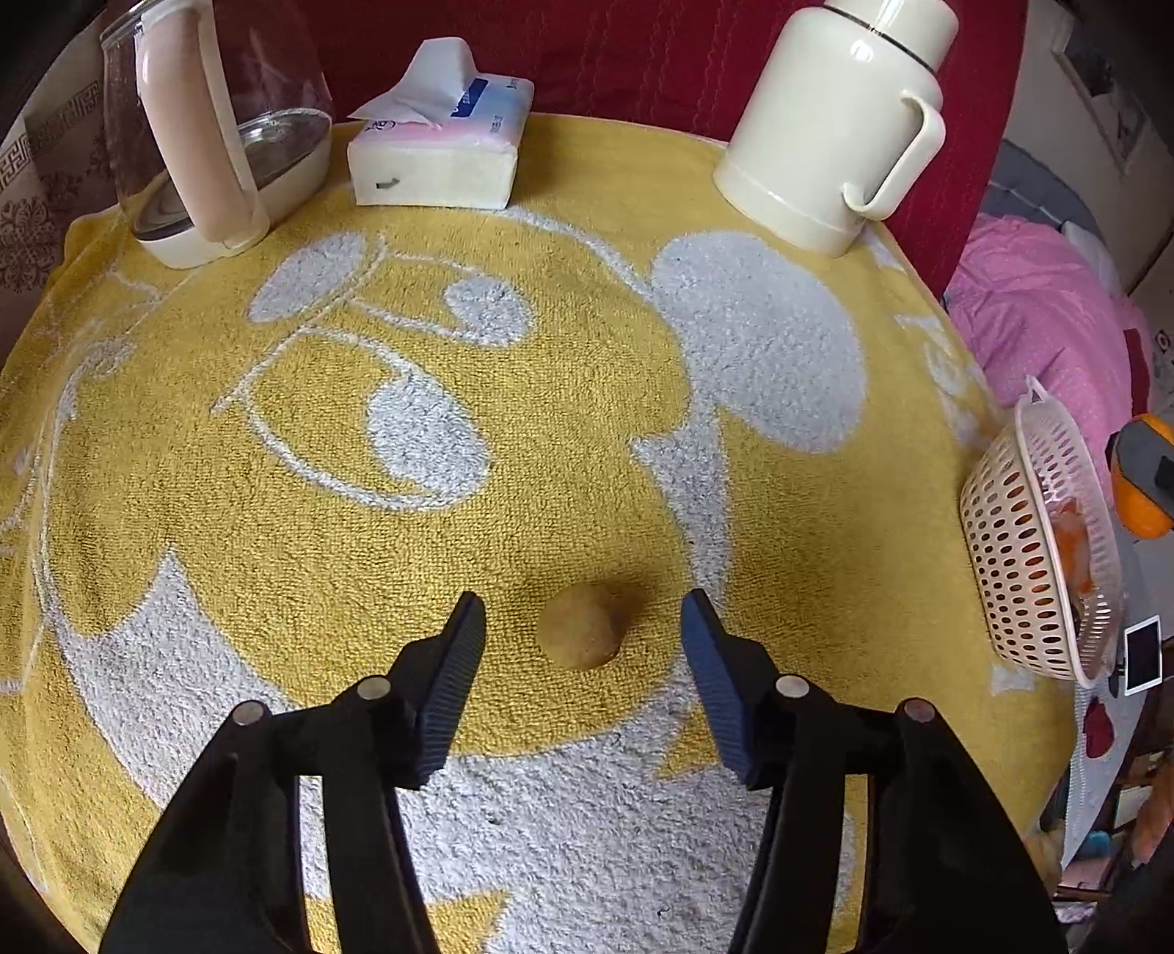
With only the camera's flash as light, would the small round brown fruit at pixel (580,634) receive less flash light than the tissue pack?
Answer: No.
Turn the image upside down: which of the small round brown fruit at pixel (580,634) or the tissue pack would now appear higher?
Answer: The small round brown fruit.
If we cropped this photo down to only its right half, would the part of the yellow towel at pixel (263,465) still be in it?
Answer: No.
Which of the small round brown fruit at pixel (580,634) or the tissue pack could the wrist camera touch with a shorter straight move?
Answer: The small round brown fruit.
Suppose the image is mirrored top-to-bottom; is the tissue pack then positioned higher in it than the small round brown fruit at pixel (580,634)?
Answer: No.
